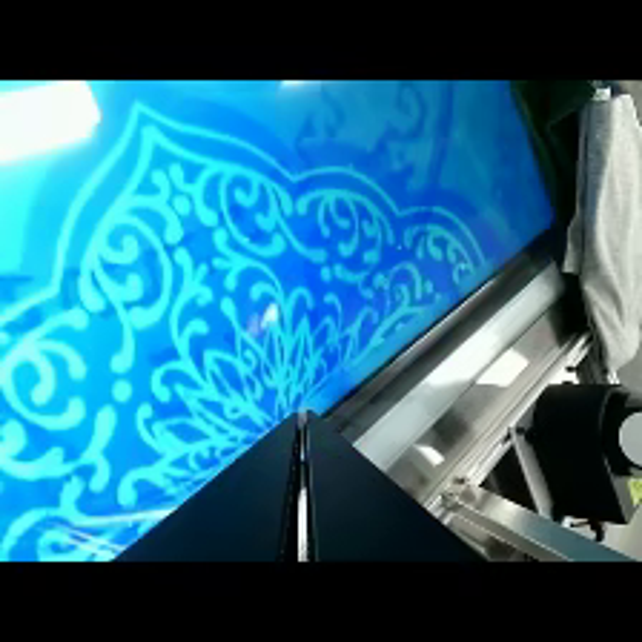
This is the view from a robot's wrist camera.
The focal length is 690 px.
Operator: distance from camera to the spot at pixel (623,471)? [mm]
Robot: It's about 650 millimetres away.
Operator: Tell me if the spot at pixel (41,454) is farther away than the spot at pixel (296,139).
Robot: no
Operator: Work out how far the spot at pixel (474,199) is from the camera's viewpoint. [mm]
Robot: Approximately 729 millimetres.
Operator: How distant is the spot at pixel (474,199) from the spot at pixel (70,265)? [mm]
Robot: That's roughly 454 millimetres.
Operator: What is the Euclidean distance between the spot at pixel (181,273) and the spot at pixel (41,454)? [mm]
Robot: That's roughly 154 millimetres.
Operator: If I'm looking through this camera, how far away is the spot at pixel (181,273)? [mm]
Robot: Its depth is about 487 millimetres.
Operator: Could you estimate how far the spot at pixel (70,265) is from the camera? [mm]
Robot: It's about 433 millimetres away.
Operator: Any idea how far the spot at pixel (296,139) is from the spot at pixel (623,471)? [mm]
Robot: They're about 432 millimetres apart.
